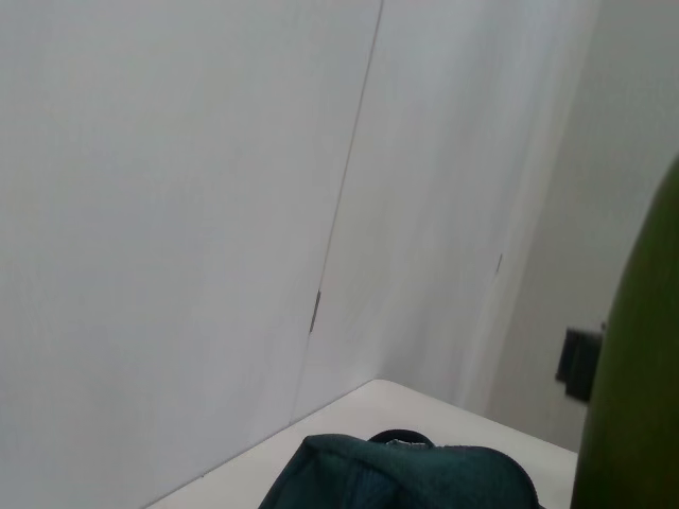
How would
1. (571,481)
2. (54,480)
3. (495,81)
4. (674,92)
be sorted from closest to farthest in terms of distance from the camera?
(54,480) → (571,481) → (495,81) → (674,92)

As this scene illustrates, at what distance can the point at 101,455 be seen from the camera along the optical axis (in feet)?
1.348

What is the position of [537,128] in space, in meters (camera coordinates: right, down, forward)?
(0.388, -0.244, 1.231)

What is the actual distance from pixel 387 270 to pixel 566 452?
0.296 metres

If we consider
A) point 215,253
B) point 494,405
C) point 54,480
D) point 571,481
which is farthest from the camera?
point 494,405

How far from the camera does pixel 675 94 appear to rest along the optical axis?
4.663 feet

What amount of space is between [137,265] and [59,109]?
0.109 m

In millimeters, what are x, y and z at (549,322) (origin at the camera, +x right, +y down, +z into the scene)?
(523, 158, 1569)

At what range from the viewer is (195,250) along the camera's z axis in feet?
1.430

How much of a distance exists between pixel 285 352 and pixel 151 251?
0.224m

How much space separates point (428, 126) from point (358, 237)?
173 millimetres

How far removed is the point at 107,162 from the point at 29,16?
8.4cm

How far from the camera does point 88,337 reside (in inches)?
14.73

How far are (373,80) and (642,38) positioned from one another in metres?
1.119

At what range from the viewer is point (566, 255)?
1.543 meters

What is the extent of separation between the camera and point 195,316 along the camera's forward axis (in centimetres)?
45.6

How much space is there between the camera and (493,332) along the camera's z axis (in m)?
1.440

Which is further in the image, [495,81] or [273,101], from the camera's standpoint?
[495,81]

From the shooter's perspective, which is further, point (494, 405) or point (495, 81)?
point (494, 405)

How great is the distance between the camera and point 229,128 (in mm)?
432

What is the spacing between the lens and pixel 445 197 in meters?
0.864

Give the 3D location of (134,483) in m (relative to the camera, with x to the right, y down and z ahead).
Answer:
(-0.136, 0.155, 0.449)

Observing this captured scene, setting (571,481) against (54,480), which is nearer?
(54,480)
